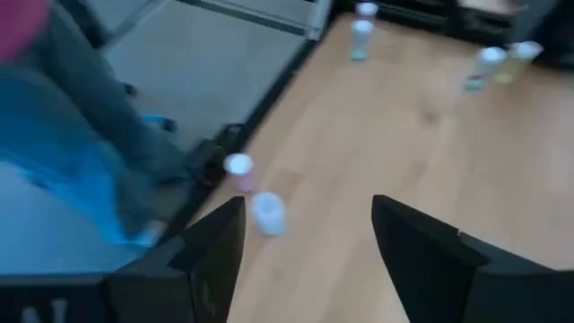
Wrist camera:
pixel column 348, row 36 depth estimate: 21 inches
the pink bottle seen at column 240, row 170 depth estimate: 13 inches
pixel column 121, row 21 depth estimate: 75 inches
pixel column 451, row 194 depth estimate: 15 inches
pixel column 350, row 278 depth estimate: 13 inches
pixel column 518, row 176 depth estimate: 15 inches
